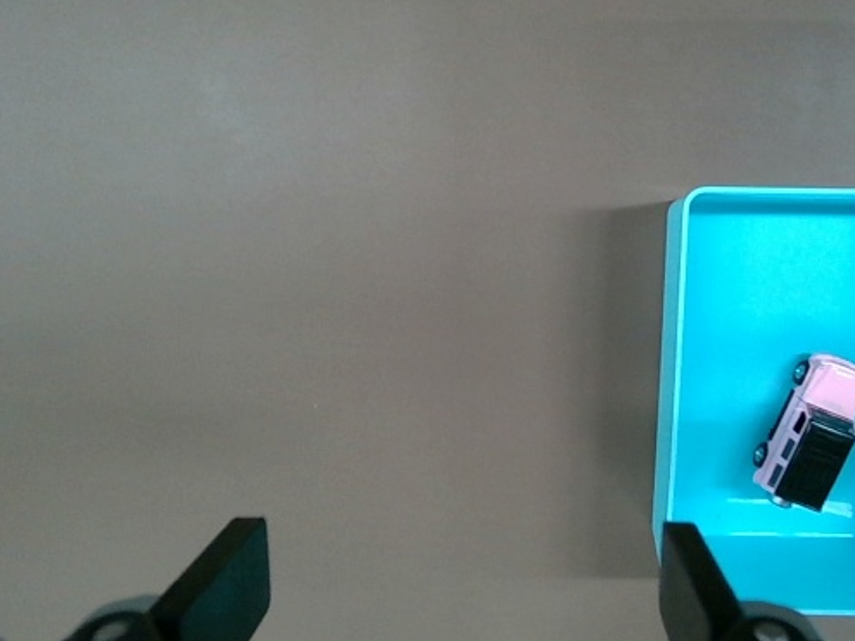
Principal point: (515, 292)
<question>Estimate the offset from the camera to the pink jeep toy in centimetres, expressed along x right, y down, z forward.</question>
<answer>21.5, 12.8, 50.3</answer>
